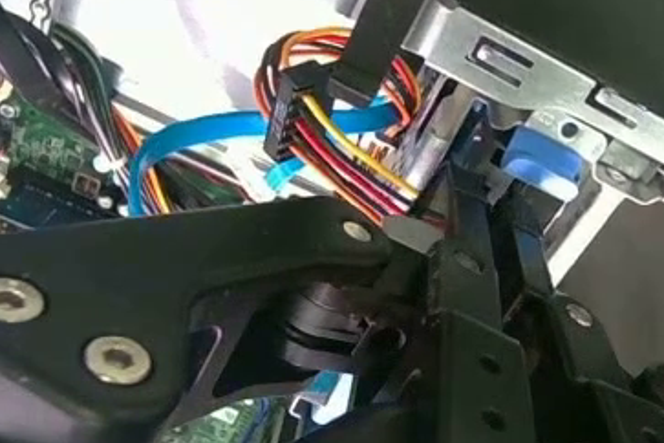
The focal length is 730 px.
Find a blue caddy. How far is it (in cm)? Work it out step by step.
Position in the image: (540, 171)
Edge pixels: (507, 144), (580, 181)
Span in pixels = √((580 - 507)² + (181 - 144)²) = 82 px
Real span ≈ 1.7 cm
Distance from the camera = focal length · real span / span in pixels = 730 · 1.7 / 82 = 15.1 cm
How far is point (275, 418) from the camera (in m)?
0.362
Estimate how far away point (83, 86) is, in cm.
23.7
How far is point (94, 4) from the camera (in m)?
0.295
